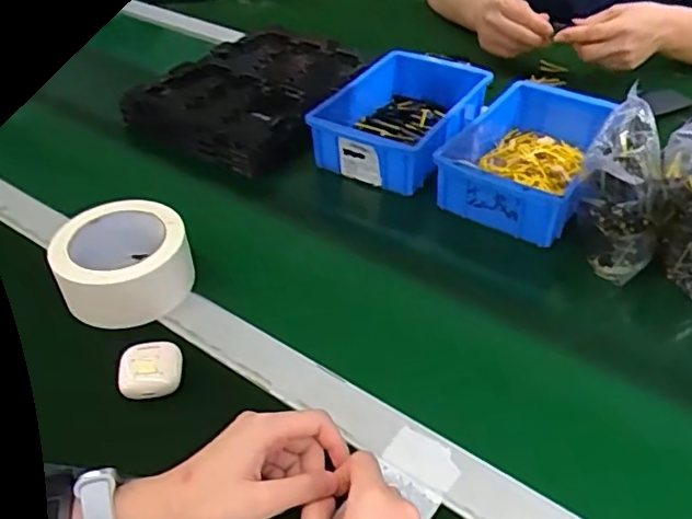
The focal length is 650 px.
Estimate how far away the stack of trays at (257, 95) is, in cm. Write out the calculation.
Edges: (160, 147), (351, 51)
Physical size ≈ 26.9 cm
Size in pixels = sqrt((351 - 160)^2 + (147 - 51)^2) = 214 px
Depth = focal length * physical size / size in pixels = 650 * 26.9 / 214 = 81.7 cm
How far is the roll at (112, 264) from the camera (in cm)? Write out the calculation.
Edges: (47, 262), (193, 262)
Physical size ≈ 12.5 cm
Size in pixels = 193 - 47 = 146 px
Depth = focal length * physical size / size in pixels = 650 * 12.5 / 146 = 55.7 cm
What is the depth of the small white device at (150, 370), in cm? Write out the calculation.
Edges: (118, 370), (182, 370)
Physical size ≈ 4.9 cm
Size in pixels = 182 - 118 = 64 px
Depth = focal length * physical size / size in pixels = 650 * 4.9 / 64 = 49.8 cm
